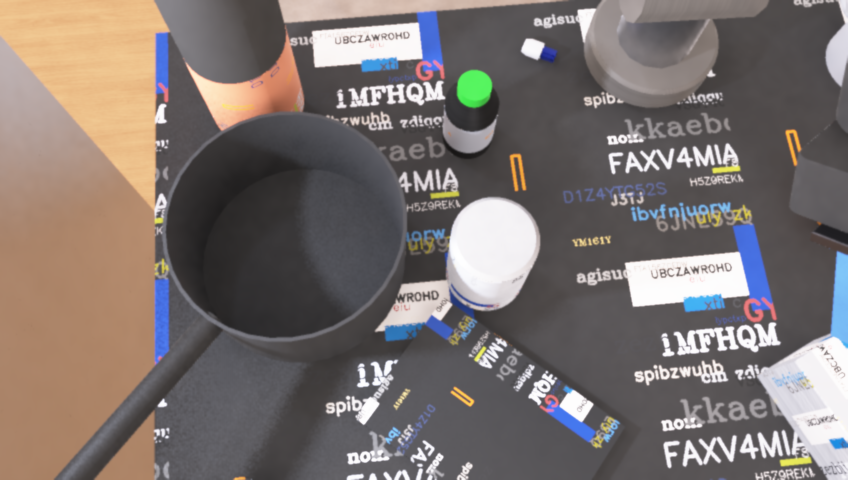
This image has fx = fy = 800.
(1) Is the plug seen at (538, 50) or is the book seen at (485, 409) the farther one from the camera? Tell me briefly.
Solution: The plug is the farther one.
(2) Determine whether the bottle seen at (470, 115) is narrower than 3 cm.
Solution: no
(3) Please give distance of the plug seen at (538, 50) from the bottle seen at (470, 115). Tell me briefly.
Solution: 15.3 cm
